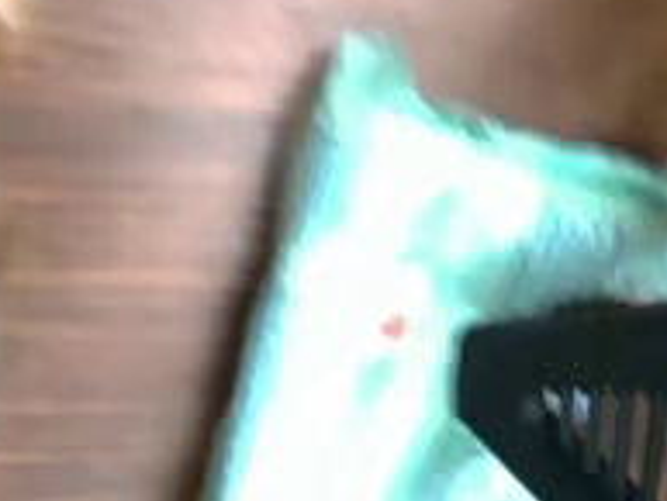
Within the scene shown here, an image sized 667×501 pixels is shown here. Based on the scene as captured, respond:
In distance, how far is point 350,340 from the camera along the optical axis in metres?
0.185

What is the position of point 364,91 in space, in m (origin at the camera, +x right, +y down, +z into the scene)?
(0.006, -0.025, 0.182)

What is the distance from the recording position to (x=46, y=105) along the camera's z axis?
0.648ft

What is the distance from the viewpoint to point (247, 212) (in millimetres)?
206

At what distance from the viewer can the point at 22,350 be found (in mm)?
201

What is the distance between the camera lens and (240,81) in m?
0.203

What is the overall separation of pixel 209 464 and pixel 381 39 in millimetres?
83

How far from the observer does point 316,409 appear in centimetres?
18.6

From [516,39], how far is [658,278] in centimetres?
5.4

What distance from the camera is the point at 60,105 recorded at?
0.198 meters

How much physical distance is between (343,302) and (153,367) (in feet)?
0.140

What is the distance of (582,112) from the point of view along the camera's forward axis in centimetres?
21.6

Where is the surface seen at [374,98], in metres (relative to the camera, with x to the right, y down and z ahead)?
(0.007, -0.023, 0.180)

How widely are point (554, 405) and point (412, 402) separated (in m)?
0.041

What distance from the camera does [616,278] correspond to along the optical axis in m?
0.188

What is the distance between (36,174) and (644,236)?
102mm

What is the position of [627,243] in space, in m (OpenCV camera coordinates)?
(0.050, -0.001, 0.187)
